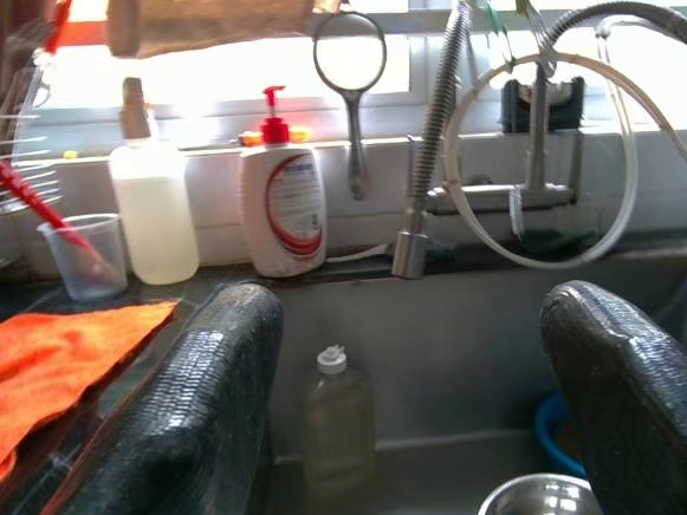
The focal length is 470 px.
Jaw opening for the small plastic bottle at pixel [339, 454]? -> about 7.2 cm
